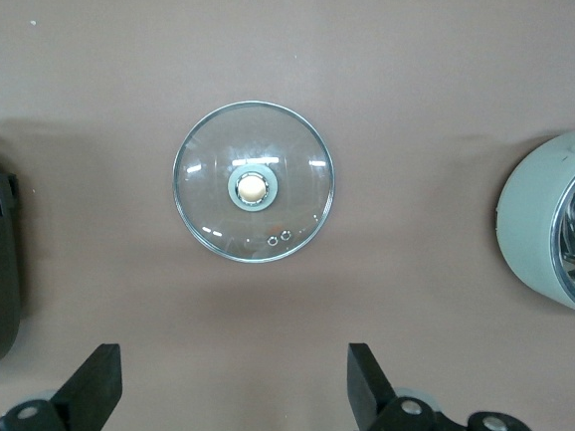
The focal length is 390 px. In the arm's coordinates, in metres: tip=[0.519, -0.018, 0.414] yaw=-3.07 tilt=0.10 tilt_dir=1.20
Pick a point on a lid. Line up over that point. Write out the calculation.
Lid: at (253, 173)
Going straight down, the gripper lands at: (263, 203)
Offset right in the picture: about -0.014 m
Offset up in the picture: about 0.042 m
Picture right, in the arm's axes = (cos(yaw), sin(yaw)) = (cos(-3.07), sin(-3.07)) = (-0.997, -0.072)
Picture up, in the arm's axes = (-sin(yaw), cos(yaw)) = (0.072, -0.997)
Move = offset right * picture right + offset up * picture up = -0.014 * (-0.997, -0.072) + 0.042 * (0.072, -0.997) = (0.017, -0.041) m
New position = tip + move = (0.519, -0.018) + (0.017, -0.041) = (0.536, -0.059) m
Distance to move = sqrt(0.017^2 + (-0.041)^2) = 0.044 m
Lined up before moving (within 0.02 m)? 0.044 >= 0.02, so no
